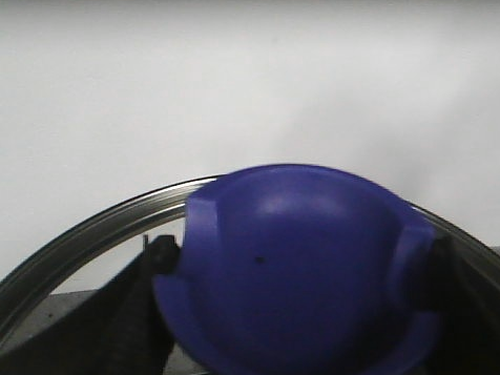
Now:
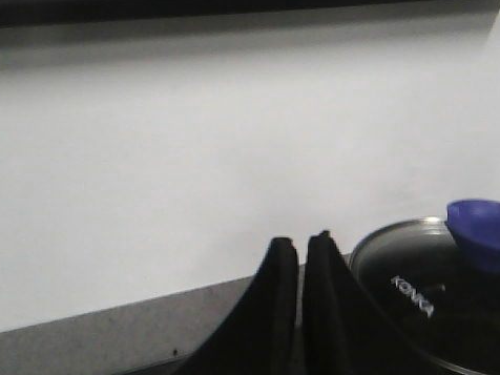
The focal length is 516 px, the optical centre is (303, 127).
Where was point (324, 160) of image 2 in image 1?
[442, 145]
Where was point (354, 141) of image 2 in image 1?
[484, 127]
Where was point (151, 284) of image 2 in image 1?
hidden
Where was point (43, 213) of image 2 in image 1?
[115, 169]
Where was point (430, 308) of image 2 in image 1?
out of view
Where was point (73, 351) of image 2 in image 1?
hidden
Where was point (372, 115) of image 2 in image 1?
out of view
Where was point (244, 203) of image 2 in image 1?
hidden
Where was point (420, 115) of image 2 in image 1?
out of view
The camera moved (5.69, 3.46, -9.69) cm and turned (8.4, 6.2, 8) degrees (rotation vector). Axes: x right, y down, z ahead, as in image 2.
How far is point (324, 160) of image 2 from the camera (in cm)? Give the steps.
Same point in image 1: (442, 145)
Lens distortion: small
Without the rotation = (442, 145) rotated by (-8.4, -6.2, -8) degrees = (391, 205)
Shift in x = 391 - 324 = 67 px
Pixels from centre = 391 - 303 = 88 px
Depth = (focal length · move right - pixels from centre · move ahead) / shift = (516 · 5.69 - 88 · (-9.69)) / 67 = (2936.04 - (-852.72)) / 67 = 3788.76 / 67 = 56.5 cm
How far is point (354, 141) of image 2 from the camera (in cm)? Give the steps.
Same point in image 1: (484, 127)
Lens distortion: small
Without the rotation = (484, 127) rotated by (-8.4, -6.2, -8) degrees = (428, 181)
Shift in x = 428 - 354 = 74 px
Pixels from centre = 428 - 303 = 125 px
Depth = (focal length · move right - pixels from centre · move ahead) / shift = (516 · 5.69 - 125 · (-9.69)) / 74 = (2936.04 - (-1211.25)) / 74 = 4147.29 / 74 = 56.0 cm
